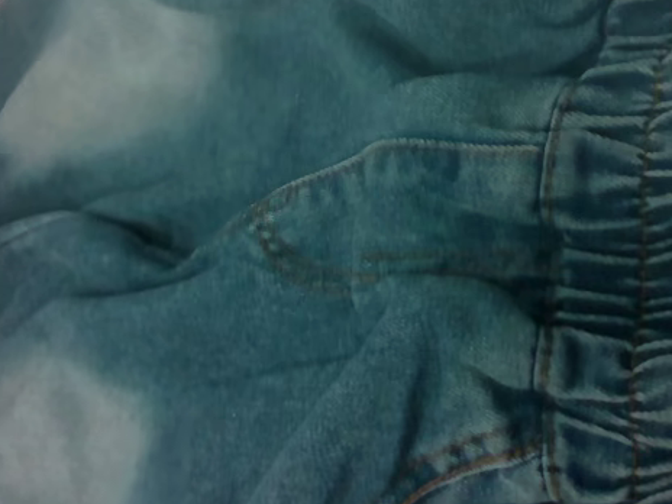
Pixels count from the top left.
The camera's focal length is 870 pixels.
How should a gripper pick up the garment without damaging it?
Pinch a fold of the fabric gently and lift it slowly so the stitching isn't strained.

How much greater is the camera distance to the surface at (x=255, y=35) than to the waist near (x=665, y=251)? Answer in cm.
Around 13.4 cm

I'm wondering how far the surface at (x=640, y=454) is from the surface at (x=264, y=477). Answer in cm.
Around 12.0 cm

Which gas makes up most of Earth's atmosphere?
Nitrogen

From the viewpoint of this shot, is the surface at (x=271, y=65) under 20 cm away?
No

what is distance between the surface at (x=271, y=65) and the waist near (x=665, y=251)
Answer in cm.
Around 18.0 cm

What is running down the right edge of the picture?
It is a gathered elastic waistband.

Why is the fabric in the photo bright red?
It isn't red; the fabric is blue with some pale faded patches.

